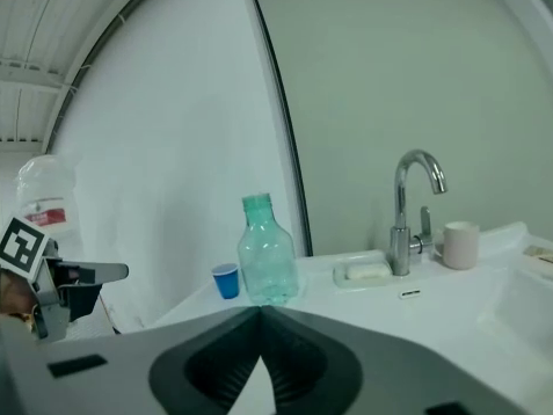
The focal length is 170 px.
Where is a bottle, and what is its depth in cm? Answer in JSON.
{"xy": [266, 247], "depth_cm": 36.9}
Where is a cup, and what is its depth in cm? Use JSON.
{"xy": [224, 274], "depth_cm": 42.6}
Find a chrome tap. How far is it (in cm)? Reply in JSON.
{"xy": [405, 245], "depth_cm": 31.4}
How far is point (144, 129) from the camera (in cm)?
66.4
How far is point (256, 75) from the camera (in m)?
0.443
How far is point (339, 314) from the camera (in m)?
0.307
